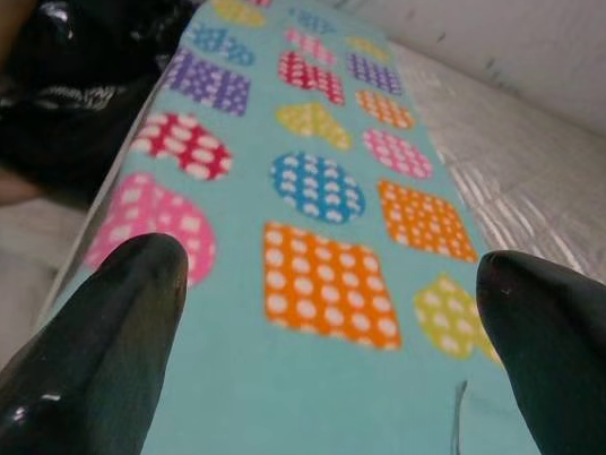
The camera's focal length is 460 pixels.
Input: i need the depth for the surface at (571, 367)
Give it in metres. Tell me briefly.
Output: From where the picture was taken, the surface at (571, 367) is about 0.069 metres away.
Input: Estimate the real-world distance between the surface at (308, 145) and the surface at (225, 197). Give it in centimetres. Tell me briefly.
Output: Taking depth into account, the surface at (308, 145) and the surface at (225, 197) are 20.3 centimetres apart.
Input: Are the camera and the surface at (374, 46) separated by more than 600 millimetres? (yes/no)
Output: yes
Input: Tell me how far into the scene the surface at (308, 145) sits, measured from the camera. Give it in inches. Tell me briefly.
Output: The surface at (308, 145) is at a depth of 25.5 inches.
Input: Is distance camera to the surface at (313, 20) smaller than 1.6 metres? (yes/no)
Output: yes
